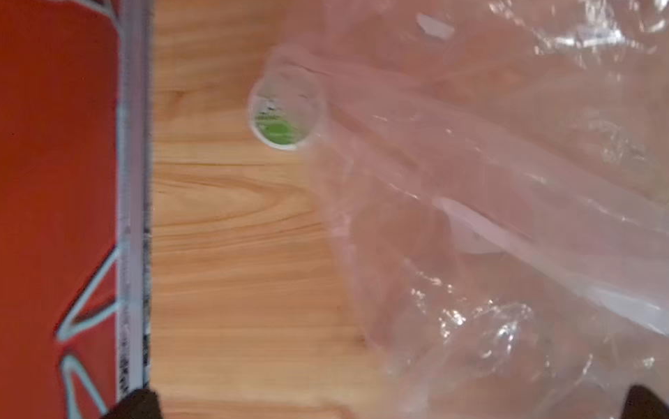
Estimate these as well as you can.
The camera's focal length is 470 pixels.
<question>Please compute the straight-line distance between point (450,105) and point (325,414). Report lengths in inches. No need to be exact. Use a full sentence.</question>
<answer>The actual distance between point (450,105) and point (325,414) is close to 7in.</answer>
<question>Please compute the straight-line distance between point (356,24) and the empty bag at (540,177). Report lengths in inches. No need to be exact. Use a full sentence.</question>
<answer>The actual distance between point (356,24) and the empty bag at (540,177) is close to 5in.</answer>
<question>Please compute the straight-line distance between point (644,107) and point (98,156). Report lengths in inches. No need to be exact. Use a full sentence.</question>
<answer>The actual distance between point (644,107) and point (98,156) is close to 13in.</answer>
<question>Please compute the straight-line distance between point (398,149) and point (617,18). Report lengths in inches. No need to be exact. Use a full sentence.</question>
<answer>The actual distance between point (398,149) and point (617,18) is close to 6in.</answer>
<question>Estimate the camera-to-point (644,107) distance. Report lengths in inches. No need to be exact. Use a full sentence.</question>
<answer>From the lens, point (644,107) is about 9in away.</answer>
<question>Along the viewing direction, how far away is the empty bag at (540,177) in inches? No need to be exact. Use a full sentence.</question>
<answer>The estimated depth of the empty bag at (540,177) from the camera is 10in.</answer>
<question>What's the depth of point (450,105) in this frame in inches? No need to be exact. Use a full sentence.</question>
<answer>Along the camera's viewing axis, point (450,105) is 10in out.</answer>
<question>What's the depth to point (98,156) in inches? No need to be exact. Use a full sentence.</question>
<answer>The distance between the lens and point (98,156) is 12in.</answer>
